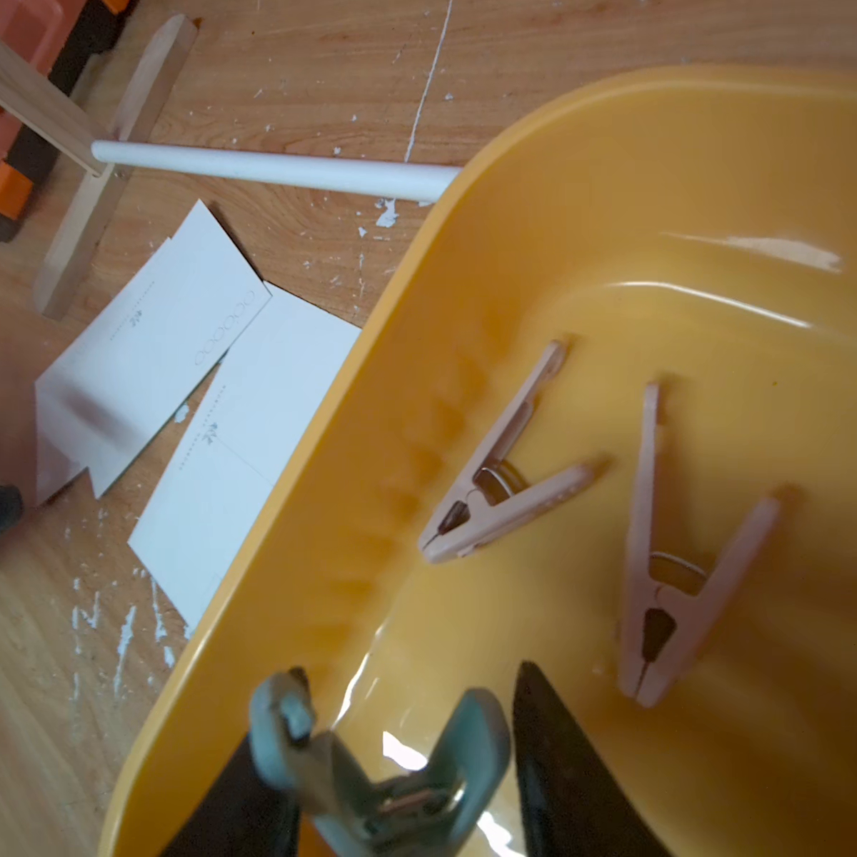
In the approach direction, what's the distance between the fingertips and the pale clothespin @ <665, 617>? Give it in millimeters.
29 millimeters
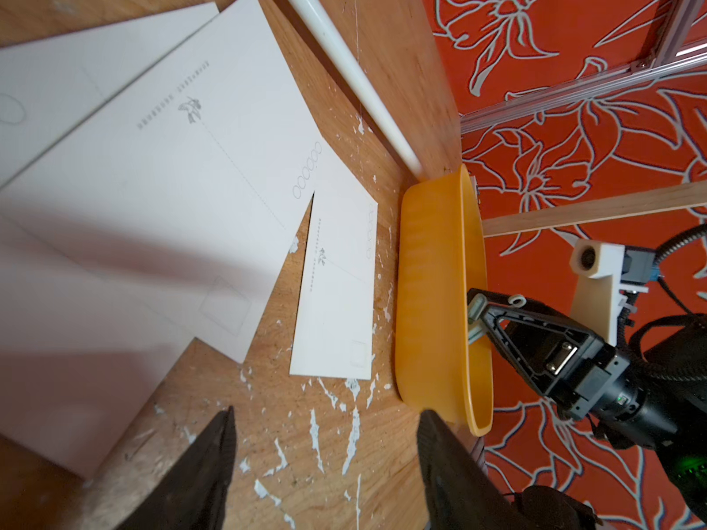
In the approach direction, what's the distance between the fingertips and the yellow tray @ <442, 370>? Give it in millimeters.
112 millimeters
